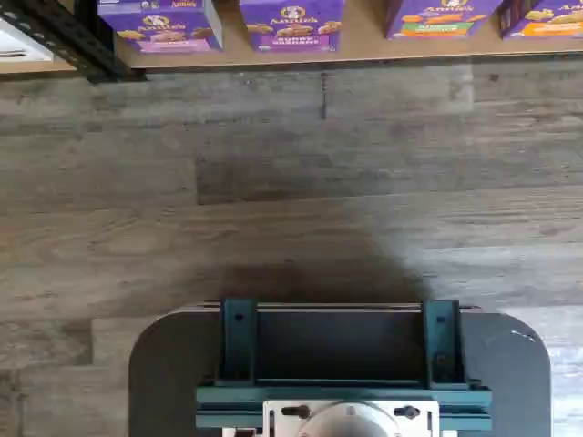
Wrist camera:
* **estimated depth of the spot at pixel [108, 208]:** 100 centimetres
* **deeper object, the spot at pixel [384, 321] vs the spot at pixel [127, 306]:** the spot at pixel [127, 306]
* **the dark mount seen at [337, 365] camera distance:** 66 centimetres
* **distance camera to the spot at pixel [323, 361]:** 66 centimetres
* **distance camera to the spot at pixel [88, 409]:** 100 centimetres
* **the spot at pixel [448, 201] distance to camera:** 98 centimetres
* **the spot at pixel [277, 385] distance to camera:** 60 centimetres
